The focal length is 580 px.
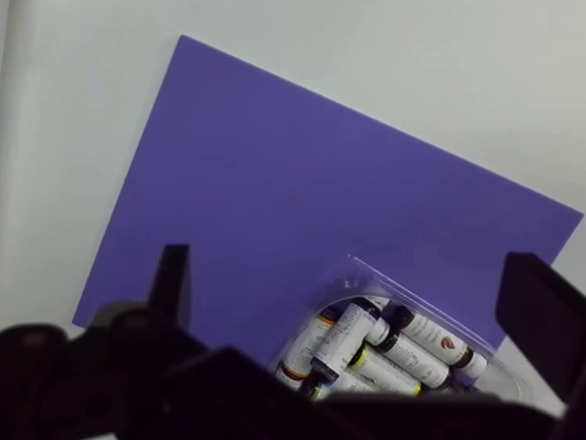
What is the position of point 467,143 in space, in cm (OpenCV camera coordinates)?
(12.6, -5.6, 43.5)

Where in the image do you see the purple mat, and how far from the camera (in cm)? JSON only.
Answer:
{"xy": [300, 168], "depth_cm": 43.7}

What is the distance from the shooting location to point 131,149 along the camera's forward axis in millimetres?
432

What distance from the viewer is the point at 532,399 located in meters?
0.501

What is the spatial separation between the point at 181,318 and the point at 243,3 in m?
0.319

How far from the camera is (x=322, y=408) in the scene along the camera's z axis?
0.087m

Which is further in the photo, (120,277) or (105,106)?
(120,277)

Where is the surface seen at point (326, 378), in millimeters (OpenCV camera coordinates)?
(26, 127, 472)

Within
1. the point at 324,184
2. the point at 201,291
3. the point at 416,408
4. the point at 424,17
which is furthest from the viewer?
the point at 201,291

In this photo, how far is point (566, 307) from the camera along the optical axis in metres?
0.135

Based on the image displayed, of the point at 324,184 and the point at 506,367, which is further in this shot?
the point at 506,367

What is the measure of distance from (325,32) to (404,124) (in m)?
0.088

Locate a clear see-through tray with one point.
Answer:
(427,305)

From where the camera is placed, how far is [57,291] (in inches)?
18.58

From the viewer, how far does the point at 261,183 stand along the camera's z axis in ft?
1.446

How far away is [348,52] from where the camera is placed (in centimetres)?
41.1

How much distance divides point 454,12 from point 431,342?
242mm

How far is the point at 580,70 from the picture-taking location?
1.375ft

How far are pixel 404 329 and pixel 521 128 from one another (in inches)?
6.72
